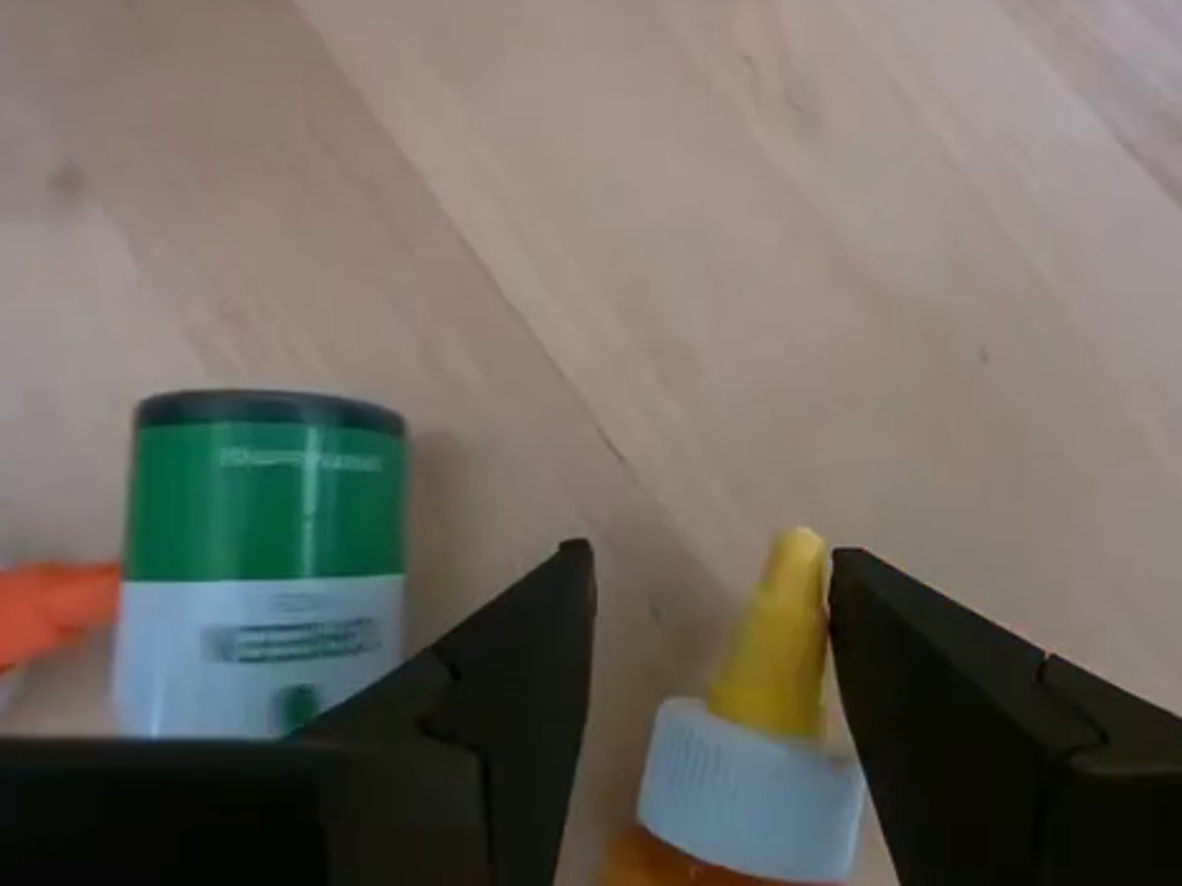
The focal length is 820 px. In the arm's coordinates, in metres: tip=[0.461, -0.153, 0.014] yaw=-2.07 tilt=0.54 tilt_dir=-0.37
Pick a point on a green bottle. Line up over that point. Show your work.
Green bottle: at (264, 570)
Spot straight below the gripper: (707, 582)
Gap right in the picture ≈ -0.053 m
Gap up in the picture ≈ 0.002 m
Picture right, in the arm's axes = (cos(yaw), sin(yaw)) = (cos(-2.07), sin(-2.07)) = (-0.479, -0.878)
Picture up, in the arm's axes = (-sin(yaw), cos(yaw)) = (0.878, -0.479)
Move = gap right * picture right + gap up * picture up = -0.053 * (-0.479, -0.878) + 0.002 * (0.878, -0.479) = (0.027, 0.046) m
Target = tip + move = (0.461, -0.153) + (0.027, 0.046) = (0.488, -0.107) m
Length of the move = sqrt(0.027^2 + 0.046^2) = 0.053 m
Lined up before the move (within 0.02 m)? 0.053 >= 0.02, so no
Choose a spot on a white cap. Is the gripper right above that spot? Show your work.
White cap: at (750, 765)
Spot straight below the gripper: (707, 582)
Gap right in the picture ≈ 0.004 m
Gap up in the picture ≈ -0.022 m
Picture right, in the arm's axes = (cos(yaw), sin(yaw)) = (cos(-2.07), sin(-2.07)) = (-0.479, -0.878)
Picture up, in the arm's axes = (-sin(yaw), cos(yaw)) = (0.878, -0.479)
Move = gap right * picture right + gap up * picture up = 0.004 * (-0.479, -0.878) + (-0.022) * (0.878, -0.479) = (-0.021, 0.007) m
Target = tip + move = (0.461, -0.153) + (-0.021, 0.007) = (0.440, -0.146) m
Length of the move = sqrt((-0.021)^2 + 0.007^2) = 0.022 m
Lined up (within 0.02 m)? 0.022 >= 0.02, so no
